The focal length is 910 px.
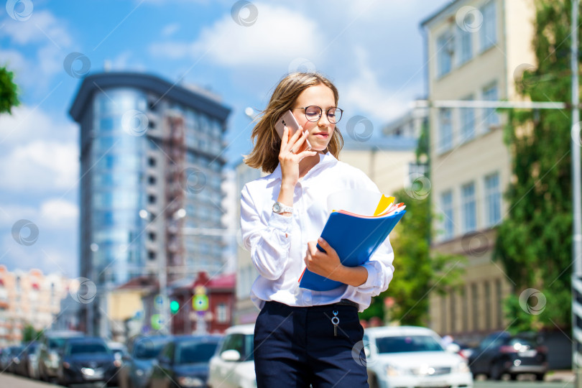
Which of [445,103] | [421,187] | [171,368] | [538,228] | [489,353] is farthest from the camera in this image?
[421,187]

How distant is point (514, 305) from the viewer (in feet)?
107

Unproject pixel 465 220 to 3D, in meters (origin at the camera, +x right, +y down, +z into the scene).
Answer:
(7.88, 1.19, 41.03)

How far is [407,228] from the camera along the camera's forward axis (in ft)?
107

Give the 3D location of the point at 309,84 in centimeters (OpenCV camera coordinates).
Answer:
(7, -40, 333)

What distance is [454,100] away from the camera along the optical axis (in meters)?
41.9

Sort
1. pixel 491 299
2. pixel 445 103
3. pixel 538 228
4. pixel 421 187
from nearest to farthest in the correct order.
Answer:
pixel 445 103
pixel 538 228
pixel 491 299
pixel 421 187

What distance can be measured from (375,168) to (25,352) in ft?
110

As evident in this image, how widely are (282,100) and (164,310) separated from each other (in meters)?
48.5

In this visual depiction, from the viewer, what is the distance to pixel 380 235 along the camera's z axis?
9.65 ft

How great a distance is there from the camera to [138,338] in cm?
2014

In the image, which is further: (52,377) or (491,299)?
(491,299)

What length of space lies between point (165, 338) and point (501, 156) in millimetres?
20369

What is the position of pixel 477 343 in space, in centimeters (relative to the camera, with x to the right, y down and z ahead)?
(761, 609, 3703)

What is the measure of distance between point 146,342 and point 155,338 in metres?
0.83

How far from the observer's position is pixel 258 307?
341 cm

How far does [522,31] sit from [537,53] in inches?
165

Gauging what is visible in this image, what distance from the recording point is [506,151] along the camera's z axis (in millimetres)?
36469

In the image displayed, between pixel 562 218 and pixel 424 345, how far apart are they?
1642 centimetres

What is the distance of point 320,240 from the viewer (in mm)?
2977

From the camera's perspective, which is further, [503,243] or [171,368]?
[503,243]

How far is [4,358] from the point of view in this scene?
145ft
